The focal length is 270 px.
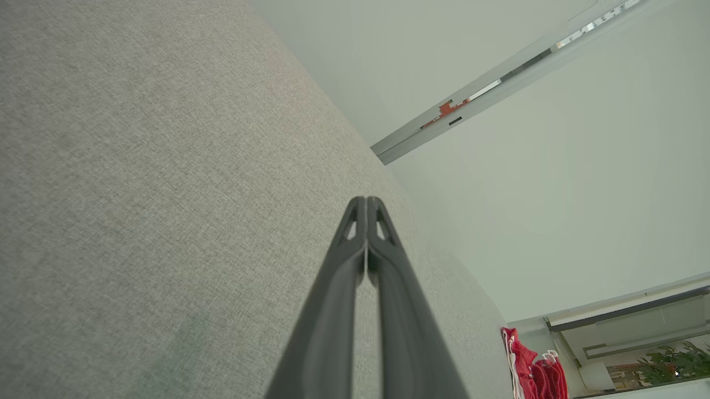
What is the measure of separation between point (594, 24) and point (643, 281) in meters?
0.94

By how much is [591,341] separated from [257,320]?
5.26m

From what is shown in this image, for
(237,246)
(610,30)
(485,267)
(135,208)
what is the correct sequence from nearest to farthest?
(135,208)
(237,246)
(610,30)
(485,267)

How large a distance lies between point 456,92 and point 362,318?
2.020 ft

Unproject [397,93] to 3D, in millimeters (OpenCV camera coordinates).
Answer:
(110, -253, 699)

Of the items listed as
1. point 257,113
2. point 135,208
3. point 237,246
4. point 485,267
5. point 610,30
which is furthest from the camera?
point 485,267

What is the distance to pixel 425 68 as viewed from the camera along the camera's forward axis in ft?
2.15

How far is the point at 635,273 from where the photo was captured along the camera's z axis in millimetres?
907

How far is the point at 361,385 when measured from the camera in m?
0.22

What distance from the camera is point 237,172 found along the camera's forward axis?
0.699 feet

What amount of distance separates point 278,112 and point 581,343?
5292mm

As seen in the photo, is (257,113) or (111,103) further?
(257,113)

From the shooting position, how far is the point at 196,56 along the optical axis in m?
0.24

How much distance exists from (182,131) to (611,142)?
0.93 m

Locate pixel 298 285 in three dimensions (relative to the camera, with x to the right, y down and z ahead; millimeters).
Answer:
(-45, 75, 212)

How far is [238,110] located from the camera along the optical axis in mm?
244

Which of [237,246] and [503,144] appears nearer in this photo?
[237,246]

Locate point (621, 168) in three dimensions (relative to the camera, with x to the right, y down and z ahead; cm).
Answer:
(72.7, -6.2, 70.9)

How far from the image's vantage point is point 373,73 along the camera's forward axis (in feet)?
2.24

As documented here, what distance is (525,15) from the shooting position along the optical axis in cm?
55.9

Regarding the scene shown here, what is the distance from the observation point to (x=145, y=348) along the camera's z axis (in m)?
0.13

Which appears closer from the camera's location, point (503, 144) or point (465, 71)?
point (465, 71)

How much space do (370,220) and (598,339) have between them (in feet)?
17.32
